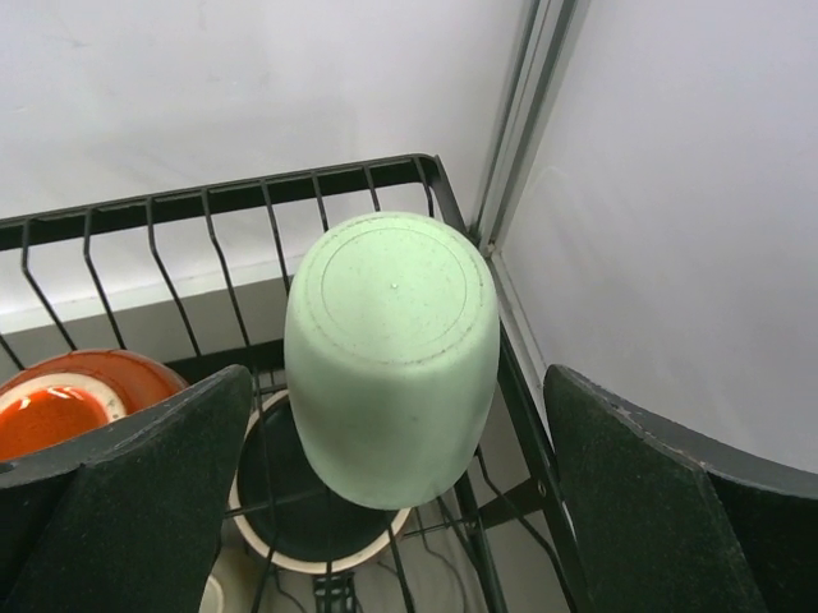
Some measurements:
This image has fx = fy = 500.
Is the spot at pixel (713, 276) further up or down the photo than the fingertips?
In the photo, the spot at pixel (713, 276) appears further up.
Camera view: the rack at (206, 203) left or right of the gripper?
Relative to my fingers, the rack at (206, 203) is on my left.
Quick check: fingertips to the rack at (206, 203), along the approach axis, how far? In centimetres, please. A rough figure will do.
Only counting the approach direction, the rack at (206, 203) is forward of the fingertip plane by 8 cm.
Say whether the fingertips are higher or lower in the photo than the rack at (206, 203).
The fingertips are lower in the photo.
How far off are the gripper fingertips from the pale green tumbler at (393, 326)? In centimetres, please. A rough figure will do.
The distance from the fingertips to the pale green tumbler at (393, 326) is 4 cm.
